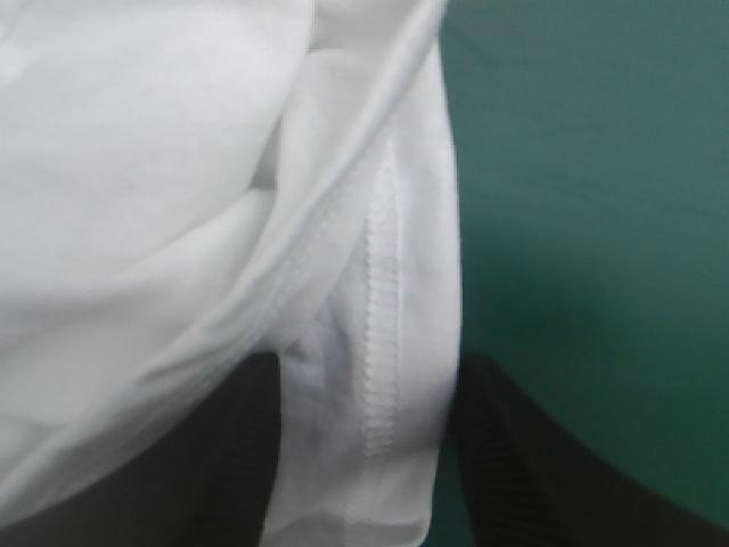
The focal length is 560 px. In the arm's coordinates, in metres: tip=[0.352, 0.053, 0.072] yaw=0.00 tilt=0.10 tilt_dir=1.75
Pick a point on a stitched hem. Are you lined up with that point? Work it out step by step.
Stitched hem: pixel (378, 331)
Spot straight below the gripper: (369, 395)
Offset right in the image ≈ 0.001 m
Offset up in the image ≈ 0.019 m
Image right, in the arm's axes = (cos(yaw), sin(yaw)) = (cos(0.00), sin(0.00)) = (1.000, 0.000)
Image up, in the arm's axes = (-sin(yaw), cos(yaw)) = (0.000, 1.000)
Move = offset right * image right + offset up * image up = 0.001 * (1.000, 0.000) + 0.019 * (0.000, 1.000) = (0.001, 0.019) m
Goal = tip + move = (0.352, 0.053) + (0.001, 0.019) = (0.353, 0.072) m
Distance to move = sqrt(0.001^2 + 0.019^2) = 0.019 m
Lined up (within 0.02 m)? 0.019 < 0.02, so yes
